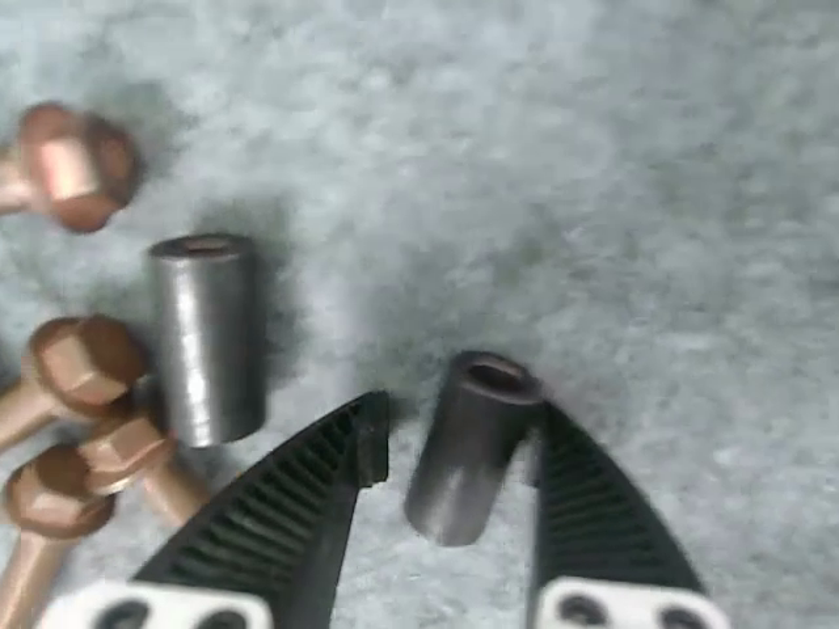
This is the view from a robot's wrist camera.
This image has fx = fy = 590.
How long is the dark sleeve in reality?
0.04 m
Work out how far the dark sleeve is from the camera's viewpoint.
0.11 m
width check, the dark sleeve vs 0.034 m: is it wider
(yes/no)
no
